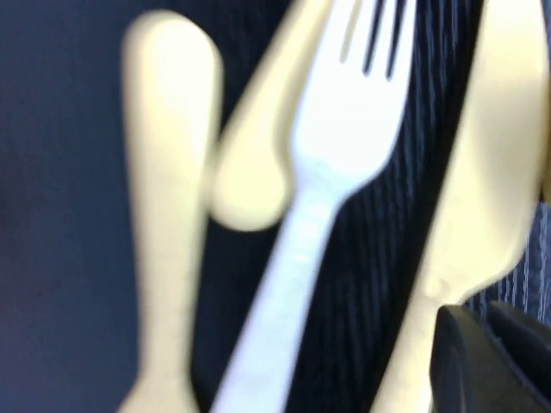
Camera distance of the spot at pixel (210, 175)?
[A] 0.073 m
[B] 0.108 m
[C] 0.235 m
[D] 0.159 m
D
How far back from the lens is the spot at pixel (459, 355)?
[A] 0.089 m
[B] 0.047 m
A
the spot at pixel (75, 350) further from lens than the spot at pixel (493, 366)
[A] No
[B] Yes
B
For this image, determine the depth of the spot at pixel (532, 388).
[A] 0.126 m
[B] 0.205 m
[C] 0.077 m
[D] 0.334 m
C
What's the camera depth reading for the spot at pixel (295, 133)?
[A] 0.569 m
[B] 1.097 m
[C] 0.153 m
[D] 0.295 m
C
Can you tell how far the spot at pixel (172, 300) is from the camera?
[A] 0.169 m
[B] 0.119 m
A
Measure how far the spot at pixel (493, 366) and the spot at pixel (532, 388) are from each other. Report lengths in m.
0.007 m
